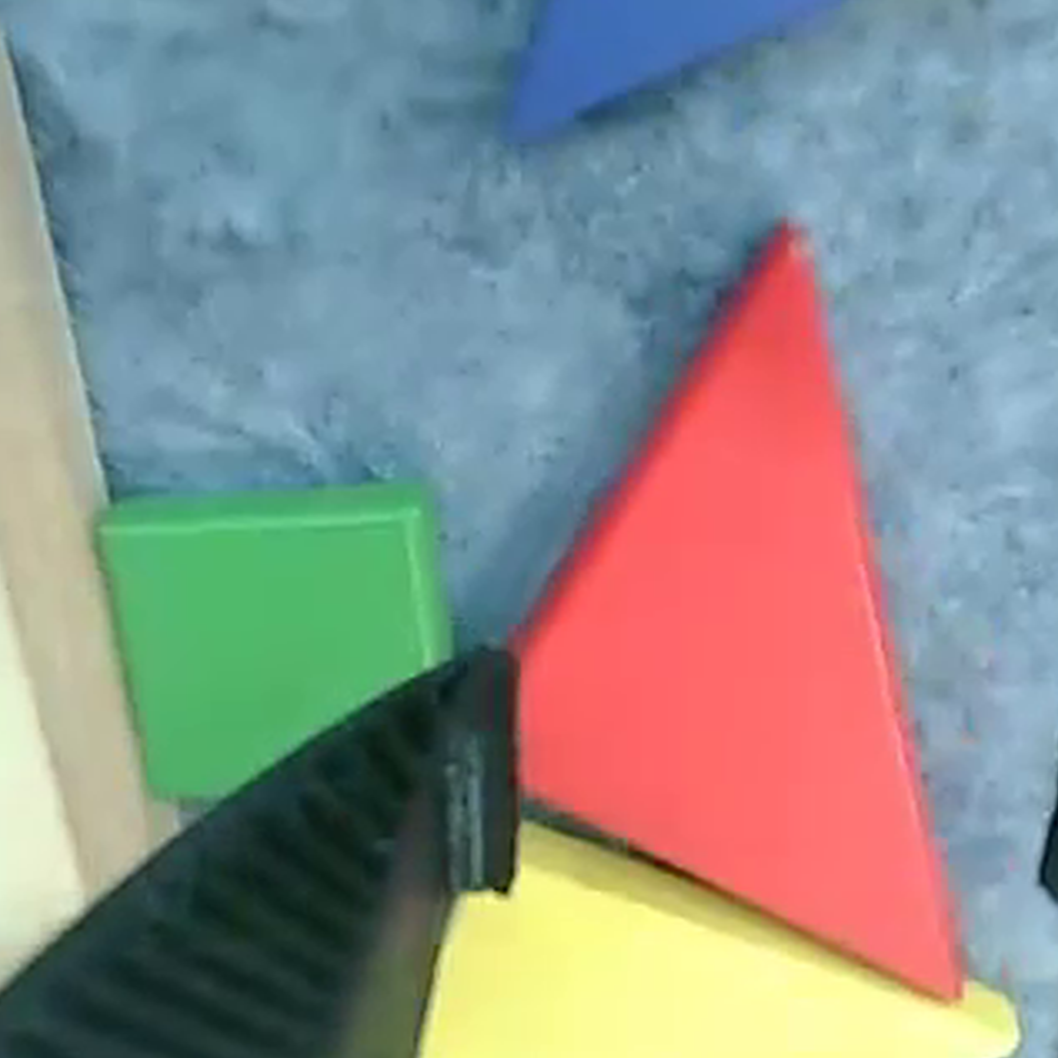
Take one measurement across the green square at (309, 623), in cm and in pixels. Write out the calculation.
Physical size ≈ 3.6 cm
Opposite edges: (120, 659), (445, 598)
Apparent size = sqrt((445 - 120)^2 + (659 - 598)^2) = 331 px
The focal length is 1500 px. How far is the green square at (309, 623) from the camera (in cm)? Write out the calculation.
Depth = focal length * physical size / apparent size = 1500 * 3.6 / 331 = 16.3 cm
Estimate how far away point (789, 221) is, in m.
0.15
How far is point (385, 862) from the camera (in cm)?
9.6
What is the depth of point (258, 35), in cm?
14.8
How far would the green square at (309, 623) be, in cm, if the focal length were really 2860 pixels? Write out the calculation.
Depth = focal length * physical size / apparent size = 2860 * 3.6 / 331 = 31.1 cm
